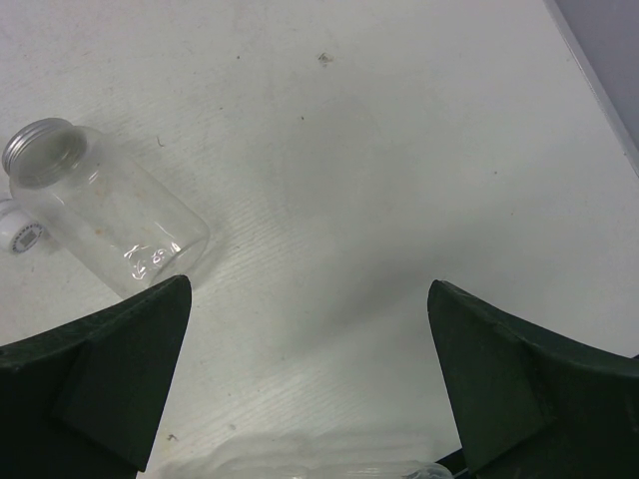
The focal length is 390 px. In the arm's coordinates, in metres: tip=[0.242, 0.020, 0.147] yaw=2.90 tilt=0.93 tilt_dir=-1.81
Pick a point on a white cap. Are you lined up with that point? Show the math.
White cap: at (21, 232)
Going straight down, the gripper lands at: (312, 276)
Offset right in the picture ≈ -0.193 m
Offset up in the picture ≈ 0.029 m
Picture right, in the arm's axes = (cos(yaw), sin(yaw)) = (cos(2.90), sin(2.90)) = (-0.971, 0.239)
Picture up, in the arm's axes = (-sin(yaw), cos(yaw)) = (-0.239, -0.971)
Move = offset right * picture right + offset up * picture up = -0.193 * (-0.971, 0.239) + 0.029 * (-0.239, -0.971) = (0.180, -0.074) m
Goal = tip + move = (0.242, 0.020) + (0.180, -0.074) = (0.422, -0.054) m
Distance to move = sqrt(0.180^2 + (-0.074)^2) = 0.195 m
Lined up (within 0.02 m)? 0.195 >= 0.02, so no
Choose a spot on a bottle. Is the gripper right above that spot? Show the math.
Bottle: at (98, 204)
Going straight down, the gripper lands at: (312, 276)
Offset right in the picture ≈ -0.160 m
Offset up in the picture ≈ 0.052 m
Picture right, in the arm's axes = (cos(yaw), sin(yaw)) = (cos(2.90), sin(2.90)) = (-0.971, 0.239)
Picture up, in the arm's axes = (-sin(yaw), cos(yaw)) = (-0.239, -0.971)
Move = offset right * picture right + offset up * picture up = -0.160 * (-0.971, 0.239) + 0.052 * (-0.239, -0.971) = (0.143, -0.089) m
Goal = tip + move = (0.242, 0.020) + (0.143, -0.089) = (0.385, -0.069) m
Distance to move = sqrt(0.143^2 + (-0.089)^2) = 0.168 m
Lined up (within 0.02 m)? 0.168 >= 0.02, so no
